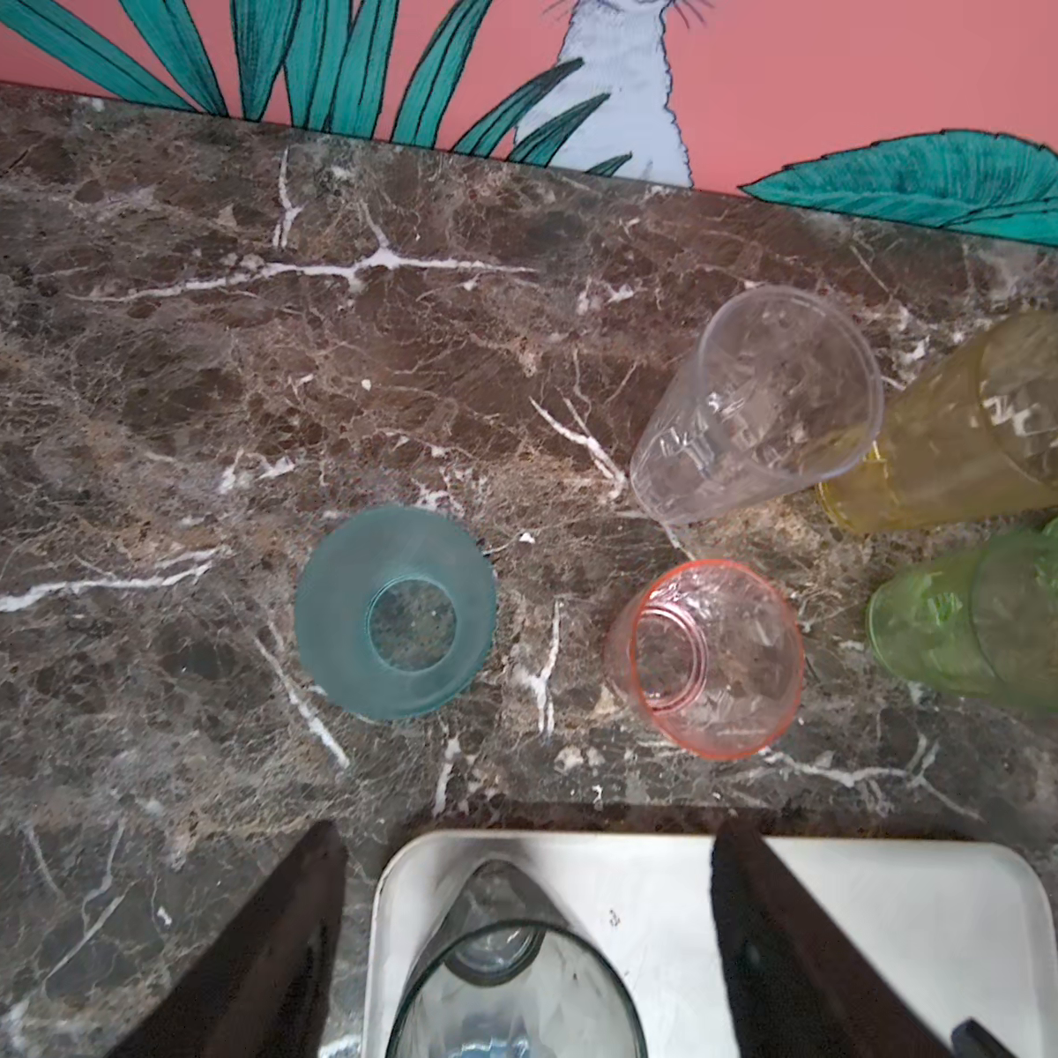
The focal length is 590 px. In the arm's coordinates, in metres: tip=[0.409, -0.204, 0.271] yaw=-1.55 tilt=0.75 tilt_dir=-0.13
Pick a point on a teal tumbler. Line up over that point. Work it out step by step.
Teal tumbler: pixel (395, 600)
Going straight down, the gripper lands at: (455, 737)
Gap right in the image ≈ -0.030 m
Gap up in the image ≈ 0.057 m
Image right, in the arm's axes = (cos(yaw), sin(yaw)) = (cos(-1.55), sin(-1.55)) = (0.021, -1.000)
Image up, in the arm's axes = (-sin(yaw), cos(yaw)) = (1.000, 0.021)
Move = gap right · image right + gap up · image up = -0.030 · (0.021, -1.000) + 0.057 · (1.000, 0.021) = (0.056, 0.031) m
Target = tip + move = (0.409, -0.204) + (0.056, 0.031) = (0.465, -0.173) m
Length of the move = √(0.056² + 0.031²) = 0.064 m
Lined up before the move (within 0.02 m)? 0.064 ≥ 0.02, so no
